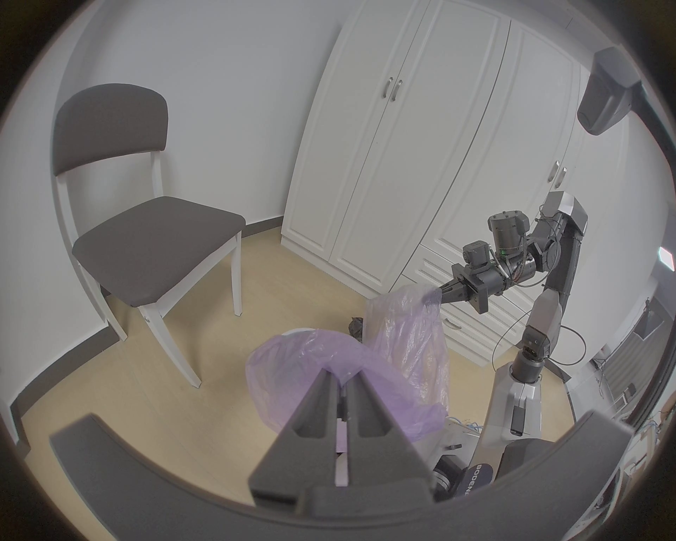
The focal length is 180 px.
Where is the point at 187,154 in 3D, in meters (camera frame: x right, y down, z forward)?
(-0.658, -0.515, 0.567)

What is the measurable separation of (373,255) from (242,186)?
859 mm

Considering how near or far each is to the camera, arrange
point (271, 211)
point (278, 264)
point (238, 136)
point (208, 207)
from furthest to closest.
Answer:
point (271, 211) > point (278, 264) > point (238, 136) > point (208, 207)

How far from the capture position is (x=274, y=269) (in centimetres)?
102.9

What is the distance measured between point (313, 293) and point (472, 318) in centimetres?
86.6

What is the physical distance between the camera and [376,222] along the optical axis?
0.874 m

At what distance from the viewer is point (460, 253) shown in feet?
2.399

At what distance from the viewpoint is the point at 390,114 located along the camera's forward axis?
2.062 feet

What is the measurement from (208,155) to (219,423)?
3.524 ft

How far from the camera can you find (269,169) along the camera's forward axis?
3.425ft

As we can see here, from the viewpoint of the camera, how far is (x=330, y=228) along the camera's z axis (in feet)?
3.310

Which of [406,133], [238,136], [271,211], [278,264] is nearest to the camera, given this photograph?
[406,133]

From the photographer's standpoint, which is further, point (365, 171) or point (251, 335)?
point (365, 171)

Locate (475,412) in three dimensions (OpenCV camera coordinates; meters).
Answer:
(0.687, 0.698, 0.614)

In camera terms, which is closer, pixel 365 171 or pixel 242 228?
pixel 242 228

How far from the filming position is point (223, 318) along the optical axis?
674 millimetres

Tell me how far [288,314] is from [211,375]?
414 millimetres

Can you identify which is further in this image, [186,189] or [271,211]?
[271,211]

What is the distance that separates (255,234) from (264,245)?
16.2 centimetres

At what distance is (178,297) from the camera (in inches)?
11.80

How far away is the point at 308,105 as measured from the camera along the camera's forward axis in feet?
3.073

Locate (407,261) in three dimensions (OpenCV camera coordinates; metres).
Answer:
(0.350, -0.052, 0.874)

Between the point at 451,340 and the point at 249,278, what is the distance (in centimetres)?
118.4
